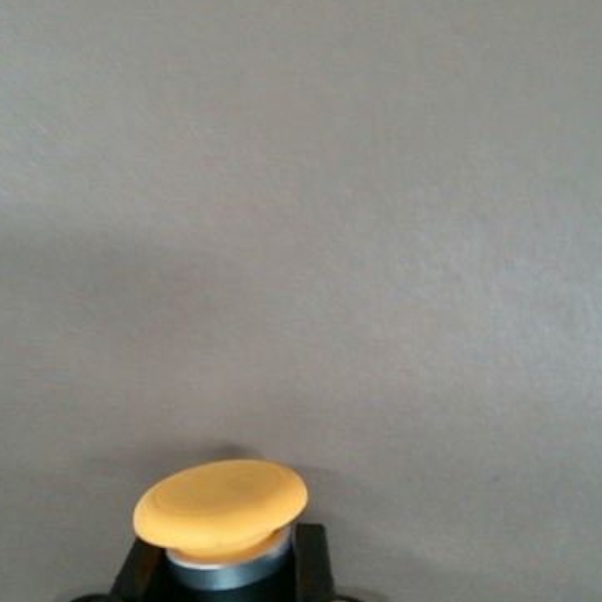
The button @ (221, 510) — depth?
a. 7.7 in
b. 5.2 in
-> b.
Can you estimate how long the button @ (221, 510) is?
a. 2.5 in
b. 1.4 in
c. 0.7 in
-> b.
